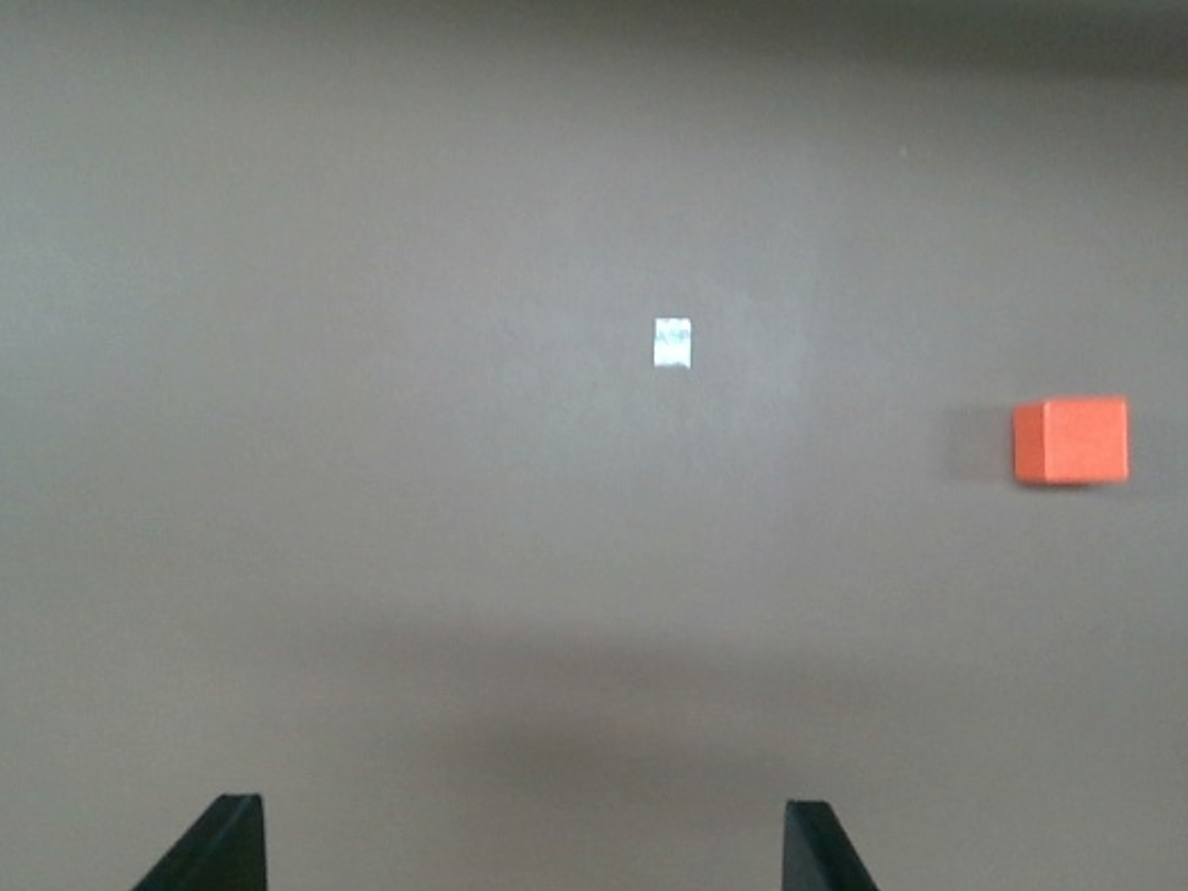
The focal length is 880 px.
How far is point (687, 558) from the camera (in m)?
0.597
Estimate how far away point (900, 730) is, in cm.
58.9
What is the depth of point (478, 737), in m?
0.611
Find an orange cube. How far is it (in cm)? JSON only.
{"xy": [1071, 442], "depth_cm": 53.7}
